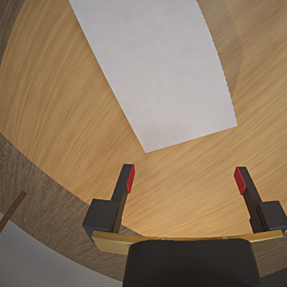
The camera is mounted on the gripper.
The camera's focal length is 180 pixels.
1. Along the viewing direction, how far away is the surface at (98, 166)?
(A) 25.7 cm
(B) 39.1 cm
B
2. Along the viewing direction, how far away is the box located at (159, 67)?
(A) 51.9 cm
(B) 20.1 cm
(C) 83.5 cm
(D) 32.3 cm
B
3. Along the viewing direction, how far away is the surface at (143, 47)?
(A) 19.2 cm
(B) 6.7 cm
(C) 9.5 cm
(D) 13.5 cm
A
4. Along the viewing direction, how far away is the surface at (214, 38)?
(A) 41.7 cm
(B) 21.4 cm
B
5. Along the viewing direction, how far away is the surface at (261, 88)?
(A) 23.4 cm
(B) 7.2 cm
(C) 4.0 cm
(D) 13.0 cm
A
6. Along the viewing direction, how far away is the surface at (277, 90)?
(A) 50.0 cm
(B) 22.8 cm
B
